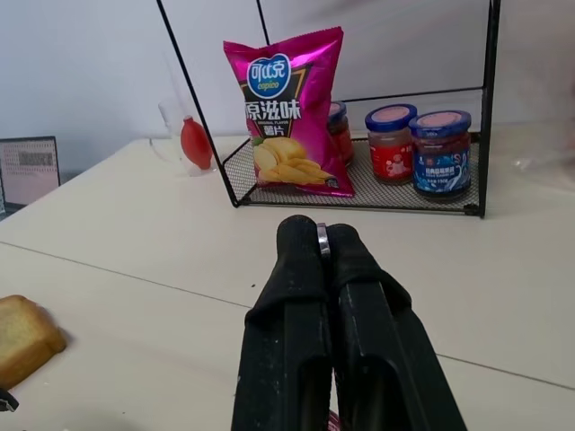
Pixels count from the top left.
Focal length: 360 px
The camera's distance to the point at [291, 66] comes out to 37.8 cm.
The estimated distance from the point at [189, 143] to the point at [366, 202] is 32.3 cm.
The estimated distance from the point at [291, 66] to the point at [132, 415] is 35.3 cm.
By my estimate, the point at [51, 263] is 49.0 cm from the camera.
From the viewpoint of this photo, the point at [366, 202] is 41.4 cm away.
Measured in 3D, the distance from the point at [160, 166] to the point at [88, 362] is 45.1 cm.
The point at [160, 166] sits 70.2 cm from the camera.
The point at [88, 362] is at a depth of 32.1 cm.
